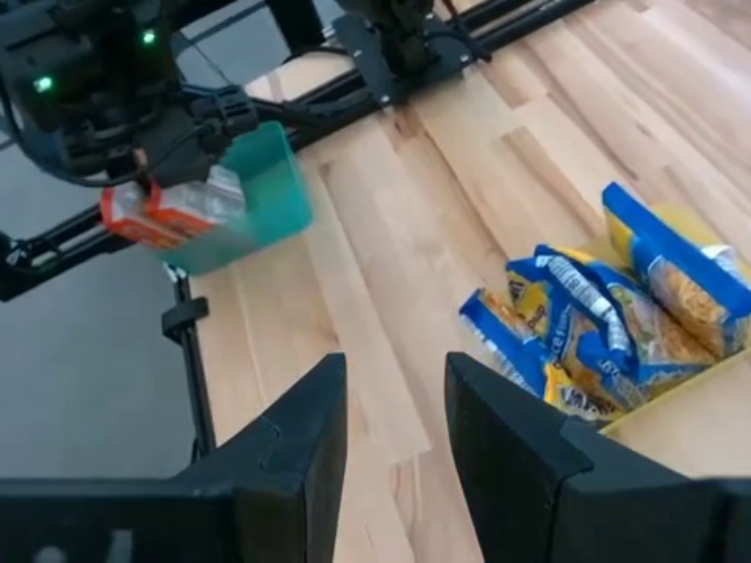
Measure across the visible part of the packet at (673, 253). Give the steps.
Actual span ≈ 12.5 cm
Edge pixels: (610, 186), (747, 332)
Span in pixels = √((747 − 610)² + (332 − 186)²) = 200 px
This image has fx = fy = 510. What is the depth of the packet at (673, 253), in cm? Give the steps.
Distance = focal length × actual span ÷ span in pixels = 510 × 12.5 ÷ 200 = 31.9 cm
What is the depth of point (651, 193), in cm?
47.6
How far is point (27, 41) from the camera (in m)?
0.354
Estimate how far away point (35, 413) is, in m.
1.743
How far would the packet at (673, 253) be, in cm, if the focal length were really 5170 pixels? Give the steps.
Distance = focal length × actual span ÷ span in pixels = 5170 × 12.5 ÷ 200 = 323.1 cm
